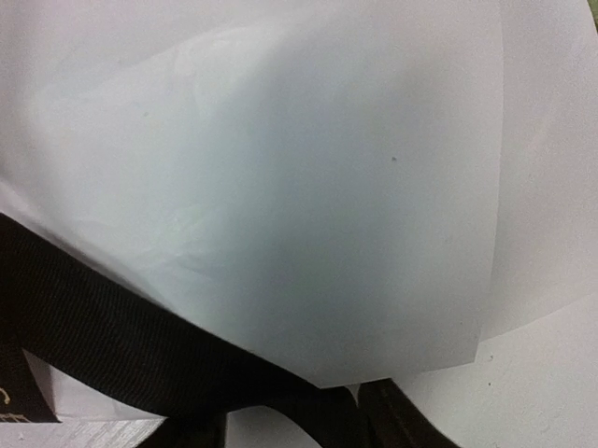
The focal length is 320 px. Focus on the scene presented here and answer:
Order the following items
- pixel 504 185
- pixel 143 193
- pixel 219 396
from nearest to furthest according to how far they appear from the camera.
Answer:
pixel 219 396
pixel 143 193
pixel 504 185

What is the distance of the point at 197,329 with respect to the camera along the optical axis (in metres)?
0.097

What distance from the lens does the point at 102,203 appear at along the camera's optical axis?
0.100 meters

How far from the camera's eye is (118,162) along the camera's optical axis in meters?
0.104

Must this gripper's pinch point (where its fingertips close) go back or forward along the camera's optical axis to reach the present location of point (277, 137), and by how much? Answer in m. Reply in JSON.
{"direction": "forward", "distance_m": 0.023}

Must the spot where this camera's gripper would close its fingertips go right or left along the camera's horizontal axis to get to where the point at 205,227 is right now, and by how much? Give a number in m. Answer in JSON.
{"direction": "left", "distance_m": 0.031}

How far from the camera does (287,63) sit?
123 millimetres

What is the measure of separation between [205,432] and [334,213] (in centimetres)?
8.4

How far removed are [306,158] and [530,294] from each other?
132 millimetres

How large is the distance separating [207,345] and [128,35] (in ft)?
0.437

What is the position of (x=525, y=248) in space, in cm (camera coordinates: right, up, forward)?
(12.0, -1.2, 13.5)

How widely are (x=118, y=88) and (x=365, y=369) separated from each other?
144 millimetres

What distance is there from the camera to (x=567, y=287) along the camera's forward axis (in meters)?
0.140

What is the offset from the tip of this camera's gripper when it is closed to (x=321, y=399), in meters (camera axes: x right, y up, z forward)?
(0.007, -0.004, -0.003)

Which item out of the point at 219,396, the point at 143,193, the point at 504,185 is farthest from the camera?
the point at 504,185

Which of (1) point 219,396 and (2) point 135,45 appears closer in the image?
(1) point 219,396

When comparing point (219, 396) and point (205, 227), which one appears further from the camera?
point (205, 227)

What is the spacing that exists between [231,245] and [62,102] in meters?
0.094

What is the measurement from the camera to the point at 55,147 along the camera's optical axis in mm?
99

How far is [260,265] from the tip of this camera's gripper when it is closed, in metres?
0.042

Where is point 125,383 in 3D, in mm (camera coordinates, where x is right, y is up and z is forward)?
(-52, -50, 83)

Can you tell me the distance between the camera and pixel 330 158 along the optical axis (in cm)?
12.0

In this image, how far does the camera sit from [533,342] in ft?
0.417

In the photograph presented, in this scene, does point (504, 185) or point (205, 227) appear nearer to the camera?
point (205, 227)

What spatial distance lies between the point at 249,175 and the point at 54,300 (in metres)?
0.084

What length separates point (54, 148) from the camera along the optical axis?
0.099m

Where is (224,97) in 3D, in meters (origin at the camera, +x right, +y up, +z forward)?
(-0.026, 0.049, 0.116)
